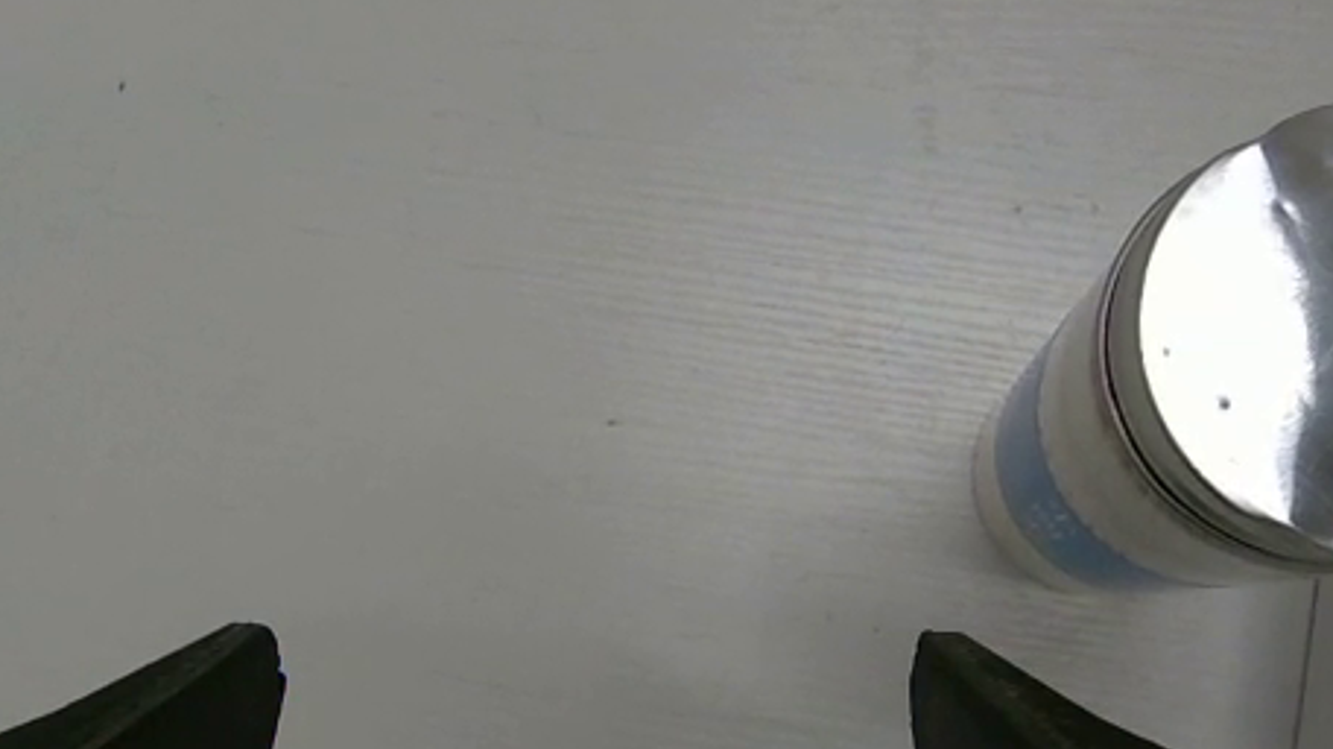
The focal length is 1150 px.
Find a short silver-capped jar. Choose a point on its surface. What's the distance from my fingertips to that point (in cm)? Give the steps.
Where the fingertips would meet: at (588, 655), depth ≈ 14.9 cm
Short silver-capped jar: at (1325, 367), depth ≈ 13.7 cm
Forward = object depth − fingertip depth = 13.7 − 14.9 = -1.2 cm
Right of the fingertips ≈ 8.9 cm
Down from the fingertips ≈ -3.6 cm
Distance = √(forward² + right² + down²) = √((-1.2)² + 8.9² + (-3.6)²) = 9.7 cm
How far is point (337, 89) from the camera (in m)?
0.33
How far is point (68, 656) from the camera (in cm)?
32.7
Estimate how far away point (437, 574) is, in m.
0.31
